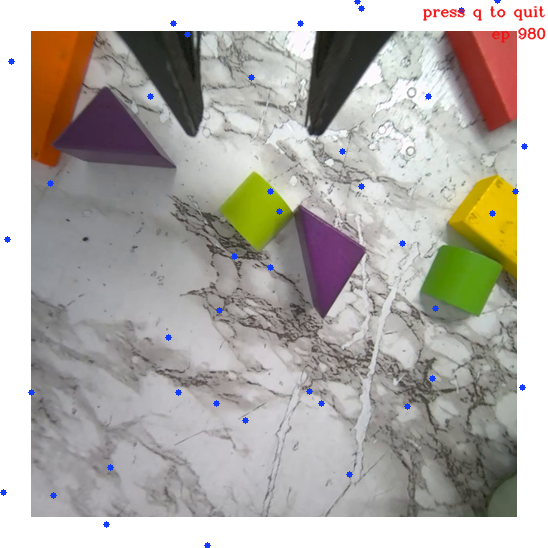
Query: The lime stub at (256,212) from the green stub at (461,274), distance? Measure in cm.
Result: 12.1
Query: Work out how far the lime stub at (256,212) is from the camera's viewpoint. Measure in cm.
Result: 15.7
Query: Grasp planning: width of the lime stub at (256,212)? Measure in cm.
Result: 3.3
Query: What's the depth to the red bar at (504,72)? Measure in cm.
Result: 14.6
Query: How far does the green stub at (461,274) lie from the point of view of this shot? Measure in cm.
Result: 15.9
